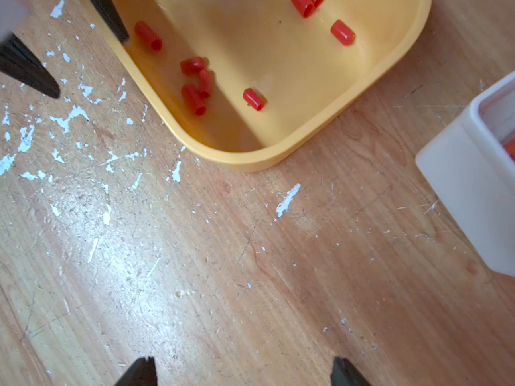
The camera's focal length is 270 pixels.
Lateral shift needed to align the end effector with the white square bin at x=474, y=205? 5.3 in right
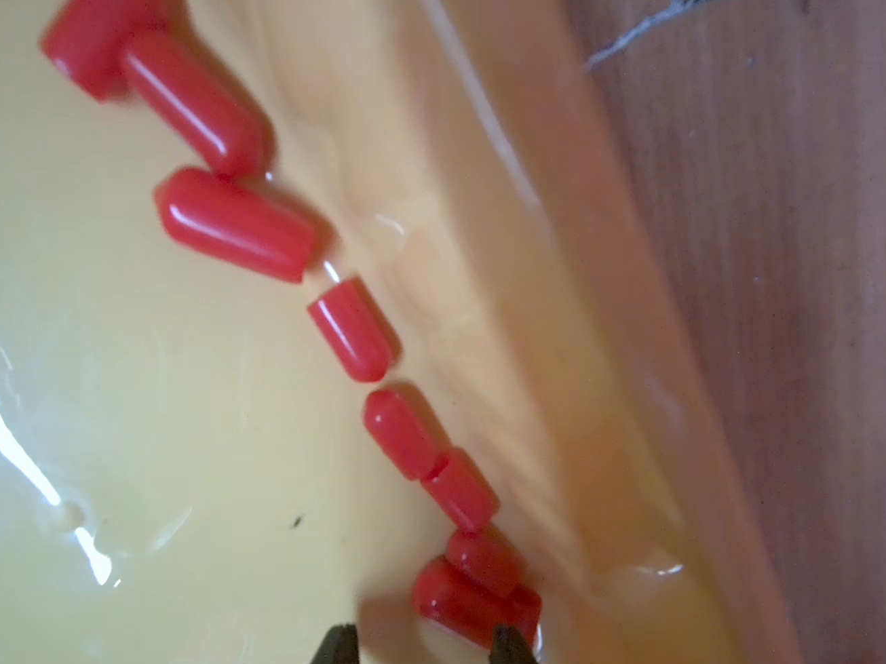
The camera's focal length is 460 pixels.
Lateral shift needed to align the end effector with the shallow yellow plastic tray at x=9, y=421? 3.0 in left
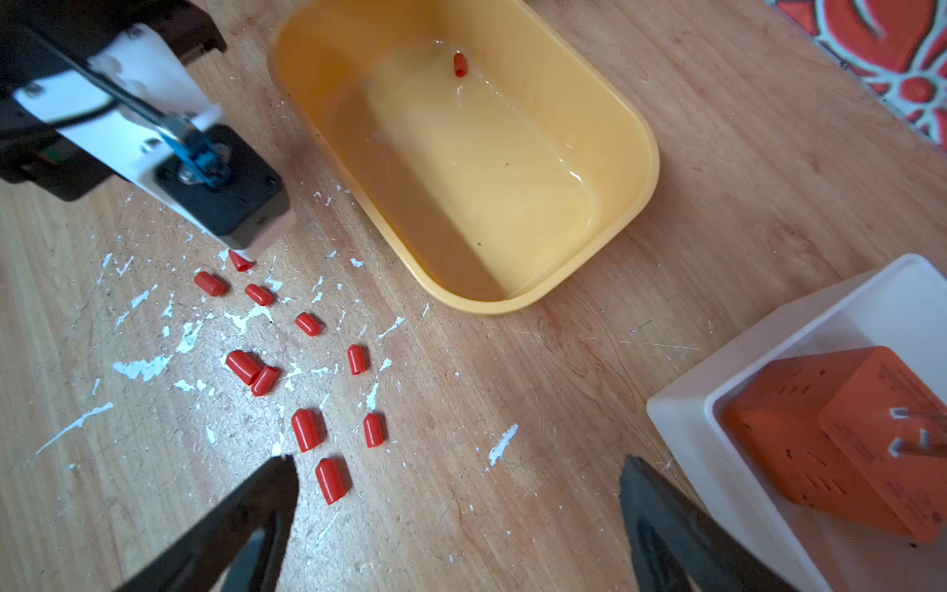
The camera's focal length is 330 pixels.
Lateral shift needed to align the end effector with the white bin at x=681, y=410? 4.4 in right
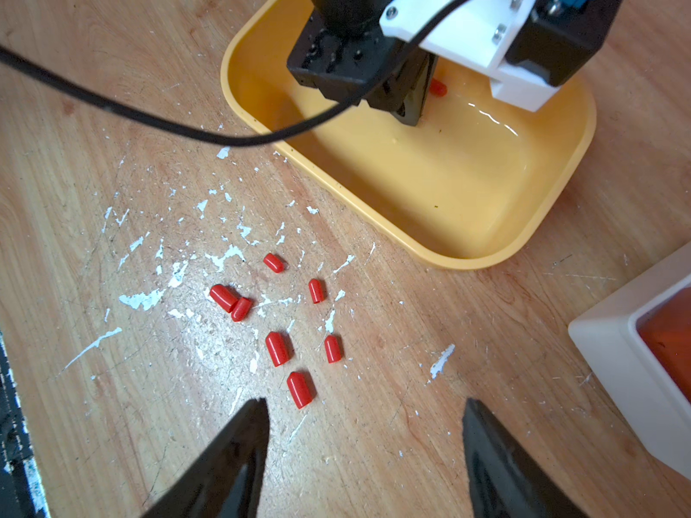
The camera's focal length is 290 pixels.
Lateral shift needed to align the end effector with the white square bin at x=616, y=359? 5.8 in right
